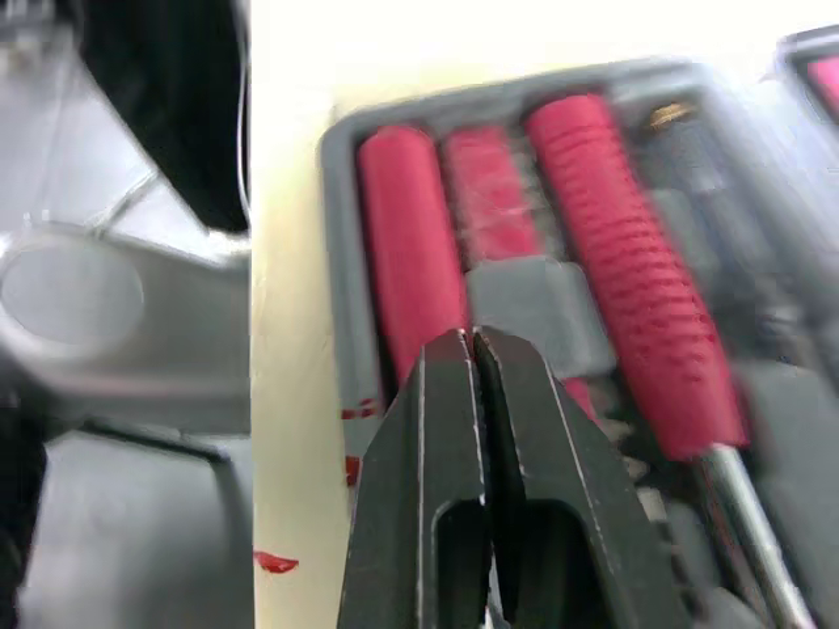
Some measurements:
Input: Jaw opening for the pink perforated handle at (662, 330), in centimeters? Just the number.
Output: 2.1
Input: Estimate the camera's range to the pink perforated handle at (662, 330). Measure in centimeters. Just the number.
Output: 10.9
